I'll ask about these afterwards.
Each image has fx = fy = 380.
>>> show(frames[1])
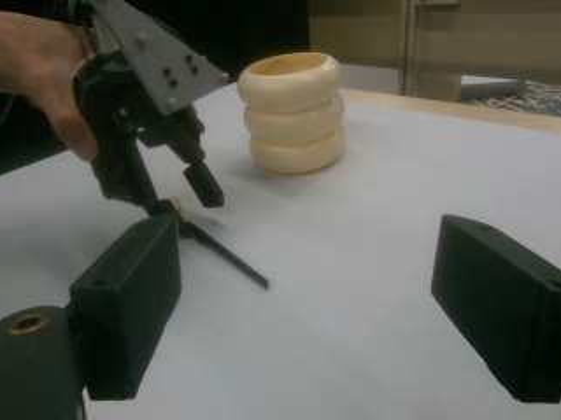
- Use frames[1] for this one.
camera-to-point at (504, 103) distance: 197 centimeters
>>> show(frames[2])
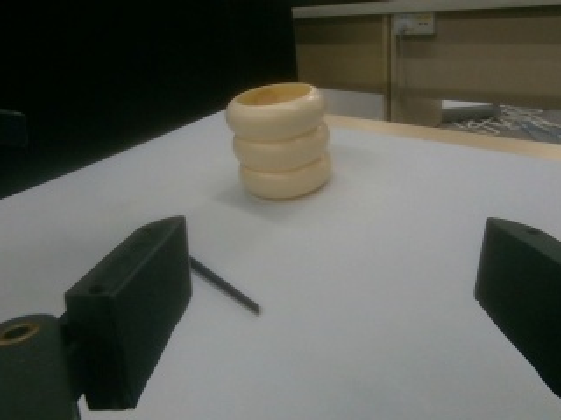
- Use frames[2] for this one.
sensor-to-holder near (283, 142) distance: 36 centimeters
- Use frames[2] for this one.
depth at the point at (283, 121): 35 centimeters
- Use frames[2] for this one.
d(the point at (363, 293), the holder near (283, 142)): 16 centimeters
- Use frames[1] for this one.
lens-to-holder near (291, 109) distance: 34 centimeters
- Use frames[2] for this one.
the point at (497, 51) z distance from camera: 131 centimeters
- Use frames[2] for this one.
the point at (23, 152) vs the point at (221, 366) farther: The point at (23, 152)
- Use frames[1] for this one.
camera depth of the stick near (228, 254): 29 centimeters
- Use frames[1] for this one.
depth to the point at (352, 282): 25 centimeters
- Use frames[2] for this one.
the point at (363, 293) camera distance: 27 centimeters
